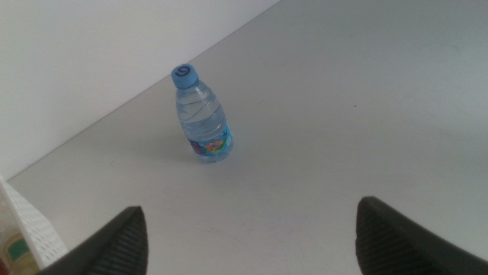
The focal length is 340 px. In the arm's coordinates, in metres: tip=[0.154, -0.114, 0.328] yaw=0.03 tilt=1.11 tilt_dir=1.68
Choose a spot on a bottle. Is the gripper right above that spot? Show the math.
Bottle: pixel (203, 114)
Spot straight below the gripper: below the picture
Gap right in the picture ≈ -0.095 m
Gap up in the picture ≈ 0.280 m
Picture right, in the arm's axes = (cos(yaw), sin(yaw)) = (cos(0.03), sin(0.03)) = (1.000, 0.030)
Picture up, in the arm's axes = (-sin(yaw), cos(yaw)) = (-0.030, 1.000)
Move = gap right × picture right + gap up × picture up = -0.095 × (1.000, 0.030) + 0.280 × (-0.030, 1.000) = (-0.103, 0.277) m
Target = tip + move = (0.154, -0.114) + (-0.103, 0.277) = (0.051, 0.163) m
Distance to move = √((-0.103)² + 0.277²) = 0.296 m
Lined up (within 0.02 m)? 0.296 ≥ 0.02, so no
